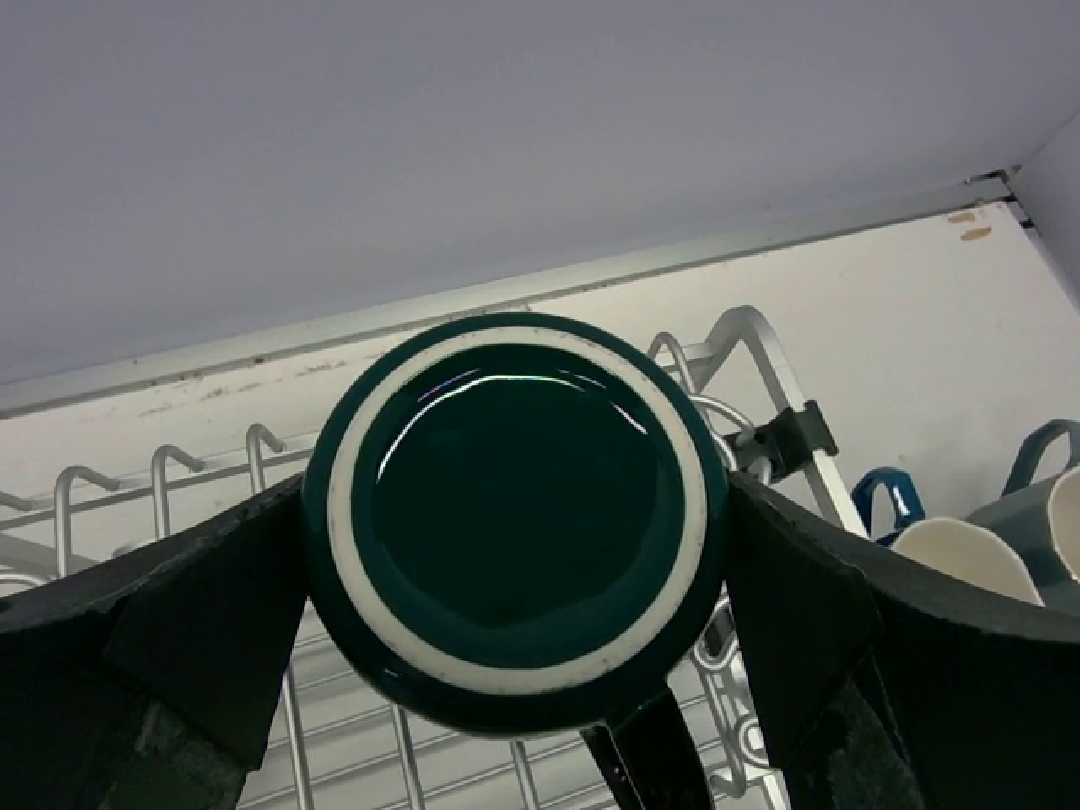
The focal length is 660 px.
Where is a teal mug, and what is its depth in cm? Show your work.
Location: (515, 485)
Endpoints: (502, 736), (524, 313)
Apparent span = √((524 - 502)² + (736 - 313)²) = 424 px
Actual span ≈ 7.9 cm
Depth = focal length · actual span / apparent span = 660 · 7.9 / 424 = 12.3 cm
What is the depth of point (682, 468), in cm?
12.5
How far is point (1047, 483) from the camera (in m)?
0.368
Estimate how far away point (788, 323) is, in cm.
52.4
